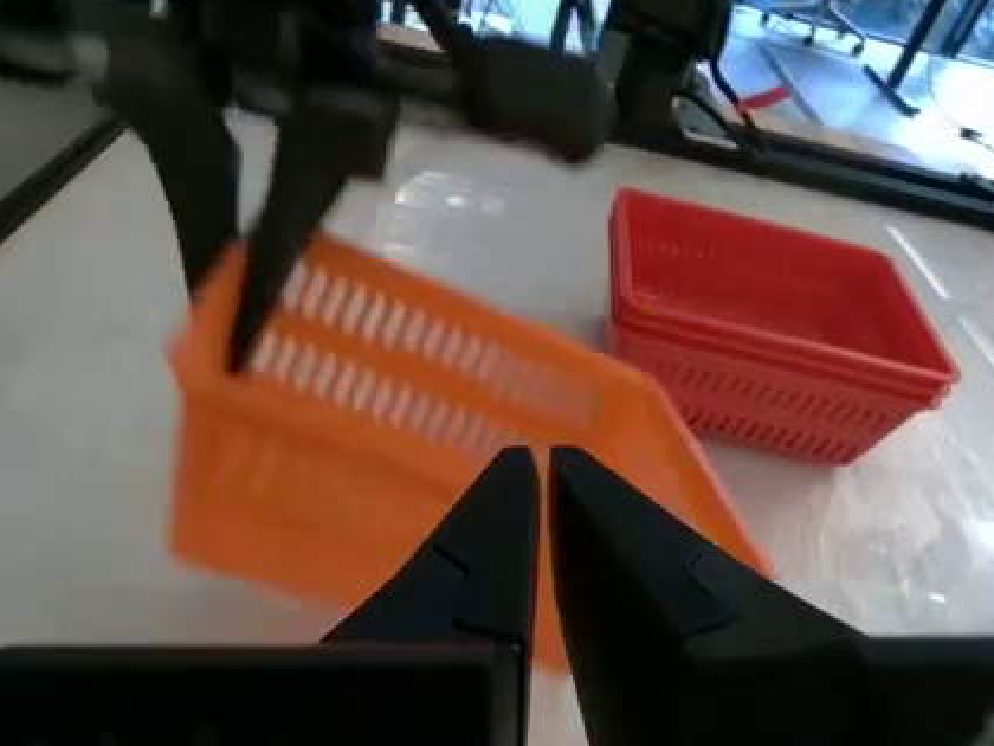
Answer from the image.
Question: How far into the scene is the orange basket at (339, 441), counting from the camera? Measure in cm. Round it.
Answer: 17 centimeters

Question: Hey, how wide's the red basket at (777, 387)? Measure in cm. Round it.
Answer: 15 centimeters

